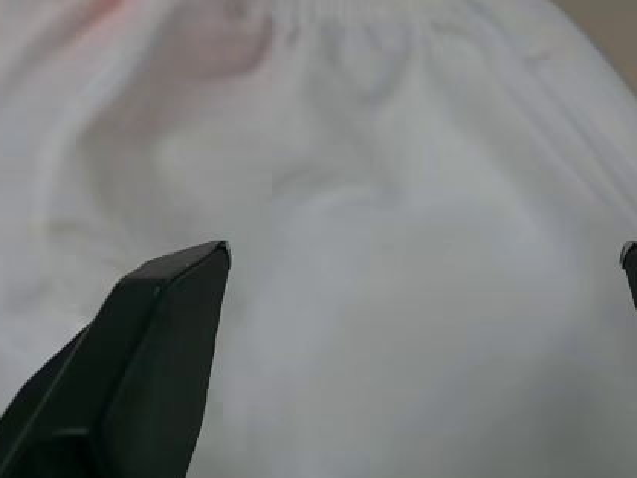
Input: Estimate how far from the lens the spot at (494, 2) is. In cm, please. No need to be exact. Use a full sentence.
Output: The spot at (494, 2) appears at a camera distance of 24 cm.
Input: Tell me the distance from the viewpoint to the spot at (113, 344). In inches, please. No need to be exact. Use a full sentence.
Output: The spot at (113, 344) has a depth from the camera of 3 in.
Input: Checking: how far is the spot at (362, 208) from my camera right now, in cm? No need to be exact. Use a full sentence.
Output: Relative to the camera, the spot at (362, 208) sits at a depth of 20 cm.
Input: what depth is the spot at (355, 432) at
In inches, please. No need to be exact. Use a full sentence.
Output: From where the picture was taken, the spot at (355, 432) is about 6 in away.
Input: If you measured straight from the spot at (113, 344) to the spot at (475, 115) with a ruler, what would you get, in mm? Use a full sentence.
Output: The spot at (113, 344) and the spot at (475, 115) sit about 175 mm from each other.
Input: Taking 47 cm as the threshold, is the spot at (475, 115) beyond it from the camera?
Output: No.
